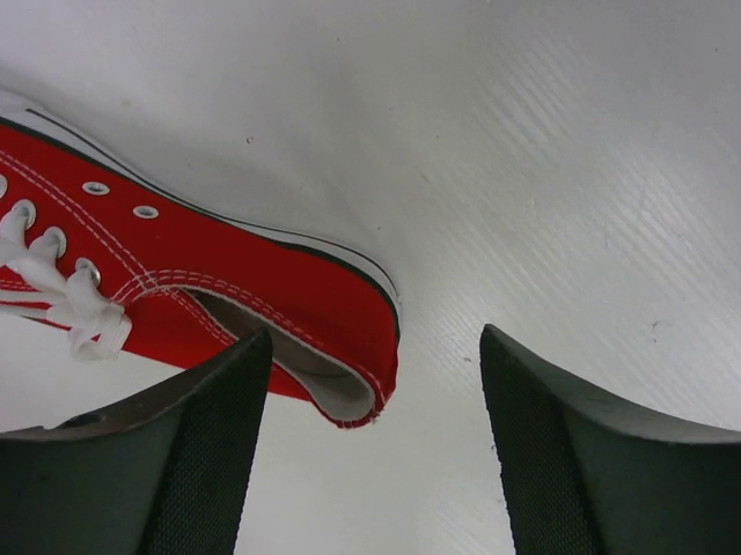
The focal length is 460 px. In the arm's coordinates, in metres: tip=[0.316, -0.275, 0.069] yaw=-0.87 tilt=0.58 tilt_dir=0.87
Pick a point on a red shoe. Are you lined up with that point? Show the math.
Red shoe: pixel (130, 266)
Going straight down, the gripper lands at: (373, 332)
Error right in the picture ≈ -0.071 m
Error up in the picture ≈ 0.026 m
Picture right, in the arm's axes = (cos(yaw), sin(yaw)) = (cos(-0.87), sin(-0.87)) = (0.645, -0.764)
Picture up, in the arm's axes = (-sin(yaw), cos(yaw)) = (0.764, 0.645)
Move = error right × picture right + error up × picture up = -0.071 × (0.645, -0.764) + 0.026 × (0.764, 0.645) = (-0.026, 0.071) m
Target = tip + move = (0.316, -0.275) + (-0.026, 0.071) = (0.290, -0.204) m
Distance to move = √((-0.026)² + 0.071²) = 0.076 m
Lined up (within 0.02 m)? 0.076 ≥ 0.02, so no
